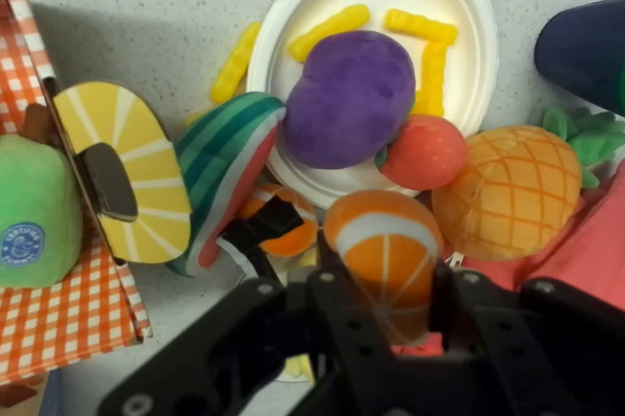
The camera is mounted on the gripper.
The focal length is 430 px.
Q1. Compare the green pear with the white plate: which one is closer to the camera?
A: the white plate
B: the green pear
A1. B

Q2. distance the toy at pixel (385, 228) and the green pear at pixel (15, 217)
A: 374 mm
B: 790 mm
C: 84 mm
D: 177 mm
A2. D

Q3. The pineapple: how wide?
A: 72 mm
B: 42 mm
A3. A

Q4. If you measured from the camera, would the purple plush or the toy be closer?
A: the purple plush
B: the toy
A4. B

